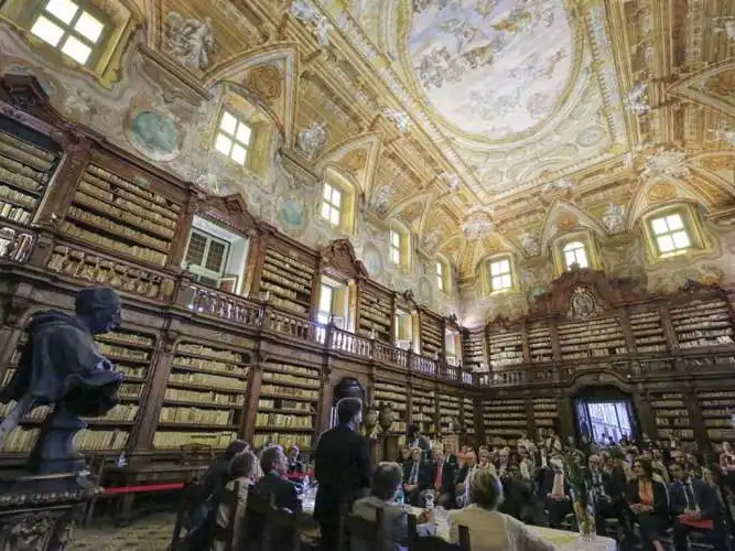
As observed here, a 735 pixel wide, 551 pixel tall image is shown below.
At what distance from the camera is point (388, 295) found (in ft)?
38.5

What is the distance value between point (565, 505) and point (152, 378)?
6.15 metres

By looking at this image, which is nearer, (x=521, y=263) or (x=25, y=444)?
(x=25, y=444)

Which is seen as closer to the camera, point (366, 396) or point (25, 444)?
point (25, 444)

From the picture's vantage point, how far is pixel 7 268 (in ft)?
15.4

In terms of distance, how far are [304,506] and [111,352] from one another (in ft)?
12.7

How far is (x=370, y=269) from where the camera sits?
11688mm

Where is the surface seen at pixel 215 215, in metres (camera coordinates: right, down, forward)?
(-3.13, -1.24, 7.58)

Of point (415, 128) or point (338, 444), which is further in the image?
point (415, 128)

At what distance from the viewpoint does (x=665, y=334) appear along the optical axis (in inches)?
434

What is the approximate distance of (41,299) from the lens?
4943 millimetres

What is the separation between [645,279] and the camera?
12.3 metres

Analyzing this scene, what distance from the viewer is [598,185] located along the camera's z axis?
13.2 meters

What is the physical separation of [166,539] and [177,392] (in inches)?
86.4

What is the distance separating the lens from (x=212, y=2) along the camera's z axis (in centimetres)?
769

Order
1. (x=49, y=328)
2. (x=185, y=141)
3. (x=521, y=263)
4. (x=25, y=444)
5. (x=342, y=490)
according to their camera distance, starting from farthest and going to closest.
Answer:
(x=521, y=263) → (x=185, y=141) → (x=25, y=444) → (x=342, y=490) → (x=49, y=328)

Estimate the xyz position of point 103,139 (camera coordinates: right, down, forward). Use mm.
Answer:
(-4446, -2290, 6221)

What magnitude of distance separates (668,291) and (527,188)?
581 cm

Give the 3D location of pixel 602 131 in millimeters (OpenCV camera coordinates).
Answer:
(7487, -4571, 11362)

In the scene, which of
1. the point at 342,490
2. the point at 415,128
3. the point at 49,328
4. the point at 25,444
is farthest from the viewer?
the point at 415,128

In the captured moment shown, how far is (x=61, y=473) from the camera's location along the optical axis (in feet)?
5.85

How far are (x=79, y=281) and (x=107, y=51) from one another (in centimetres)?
484

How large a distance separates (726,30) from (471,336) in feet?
36.8
